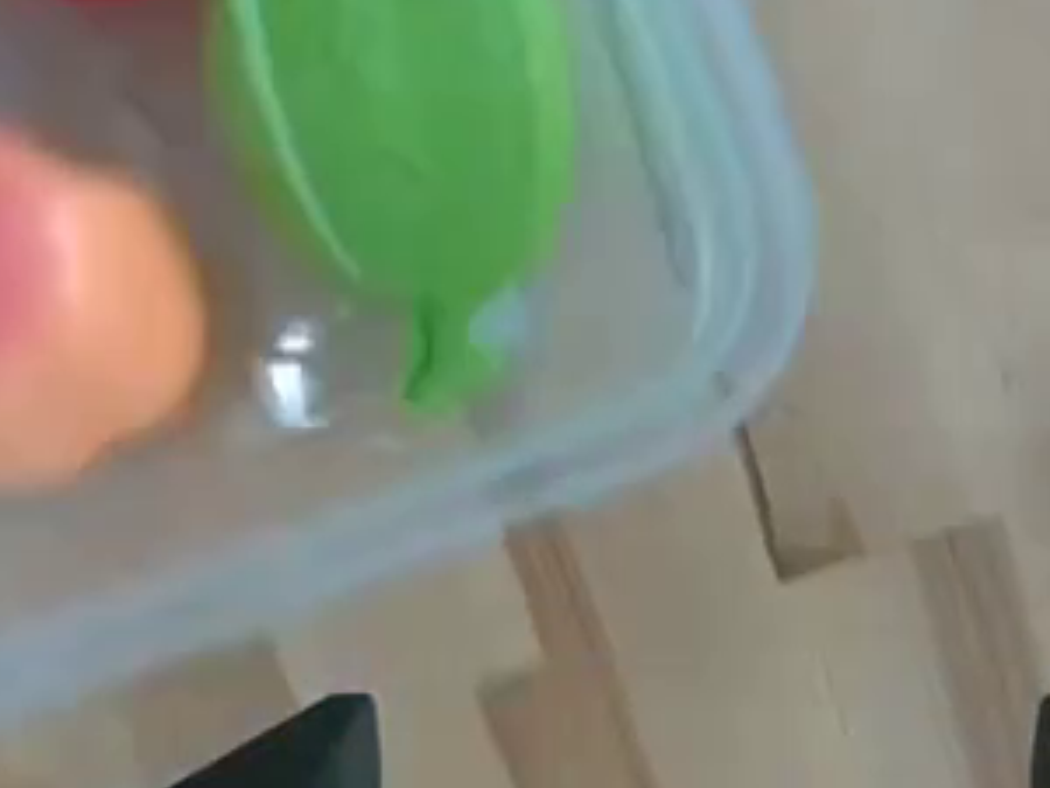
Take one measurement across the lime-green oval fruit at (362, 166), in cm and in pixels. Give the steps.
Physical size ~ 4.3 cm
Endpoints: (250, 166), (572, 166)
Apparent size = 572 - 250 = 322 px
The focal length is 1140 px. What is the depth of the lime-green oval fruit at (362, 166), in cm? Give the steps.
Depth = focal length * physical size / apparent size = 1140 * 4.3 / 322 = 15.2 cm
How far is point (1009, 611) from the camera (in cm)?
21.1
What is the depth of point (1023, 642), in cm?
21.2
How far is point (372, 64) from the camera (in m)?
0.148
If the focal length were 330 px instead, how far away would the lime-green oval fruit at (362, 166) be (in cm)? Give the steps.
Depth = focal length * physical size / apparent size = 330 * 4.3 / 322 = 4.4 cm
